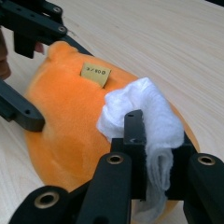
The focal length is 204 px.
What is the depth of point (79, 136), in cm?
10.8
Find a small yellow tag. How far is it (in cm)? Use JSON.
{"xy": [95, 74], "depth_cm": 12.8}
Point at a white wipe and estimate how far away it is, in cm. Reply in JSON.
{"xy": [150, 121], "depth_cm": 8.7}
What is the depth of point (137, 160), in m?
0.075
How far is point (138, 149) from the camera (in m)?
0.075
